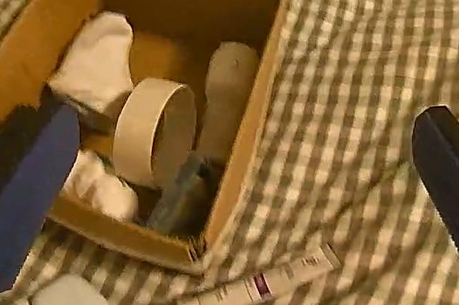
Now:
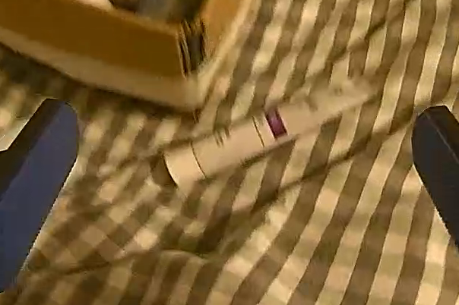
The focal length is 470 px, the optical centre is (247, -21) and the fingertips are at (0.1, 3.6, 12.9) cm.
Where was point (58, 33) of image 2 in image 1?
[91, 226]
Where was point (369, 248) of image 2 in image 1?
out of view
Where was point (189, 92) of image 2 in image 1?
[196, 266]
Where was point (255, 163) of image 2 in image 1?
out of view
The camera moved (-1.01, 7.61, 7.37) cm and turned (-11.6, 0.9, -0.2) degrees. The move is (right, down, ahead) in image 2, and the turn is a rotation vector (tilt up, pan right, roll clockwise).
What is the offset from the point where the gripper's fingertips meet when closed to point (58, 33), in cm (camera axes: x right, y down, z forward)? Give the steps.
Same point in image 1: (91, 226)
Lens distortion: too large to triangulate
Depth ≈ 19.5 cm
Right of the camera ≈ -8.3 cm
Down from the camera ≈ 2.4 cm
From the fingertips = (right, down, depth) - fingertips = (-8.3, 2.4, 19.5) - (0.1, 3.6, 12.9) = (-8.4, -1.2, 6.6) cm
Would closing now pinch that exact spot? no
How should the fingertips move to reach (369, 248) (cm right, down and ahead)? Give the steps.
Same point in image 1: out of view, so can't triangulate
Depth ≈ 16.8 cm
Right of the camera ≈ 5.1 cm
Down from the camera ≈ 11.2 cm
From the fingertips = (right, down, depth) - fingertips = (5.1, 11.2, 16.8) - (0.1, 3.6, 12.9) = (5.0, 7.6, 3.9) cm
Would closing now pinch that exact spot? no
